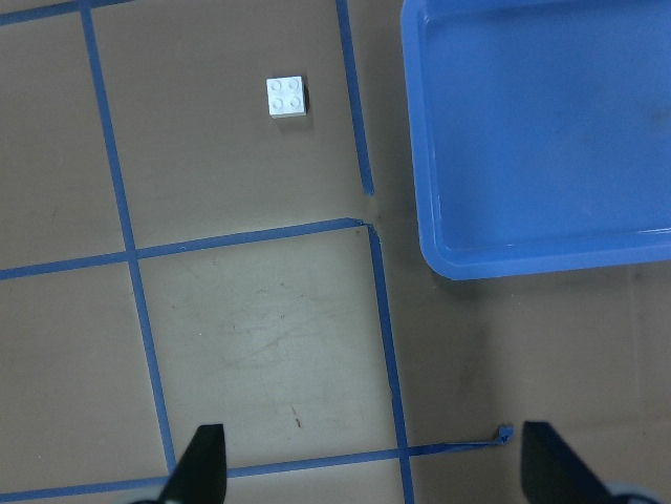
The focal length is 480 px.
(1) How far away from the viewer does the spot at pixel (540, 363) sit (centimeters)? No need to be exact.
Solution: 48 cm
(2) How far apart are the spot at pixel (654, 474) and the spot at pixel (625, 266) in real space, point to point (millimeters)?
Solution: 216 mm
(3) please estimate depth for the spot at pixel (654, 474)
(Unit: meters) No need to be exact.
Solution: 0.49 m
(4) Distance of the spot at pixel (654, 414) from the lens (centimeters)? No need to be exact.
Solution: 48 cm
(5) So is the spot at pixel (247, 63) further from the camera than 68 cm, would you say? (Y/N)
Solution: N
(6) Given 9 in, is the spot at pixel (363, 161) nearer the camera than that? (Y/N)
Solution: N
